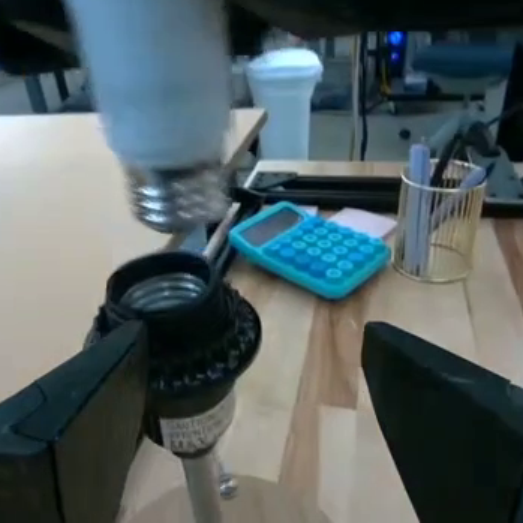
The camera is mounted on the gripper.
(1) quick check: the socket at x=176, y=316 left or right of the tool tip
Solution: Left
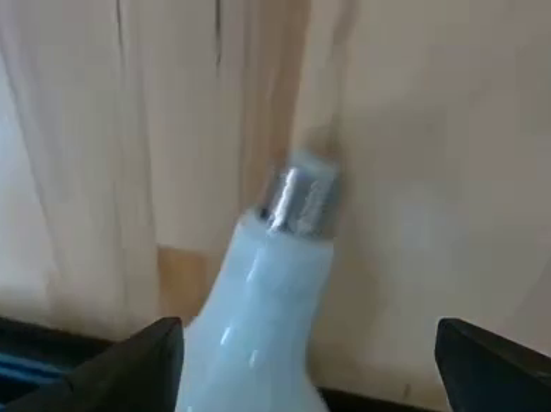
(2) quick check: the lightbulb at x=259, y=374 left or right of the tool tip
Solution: Left
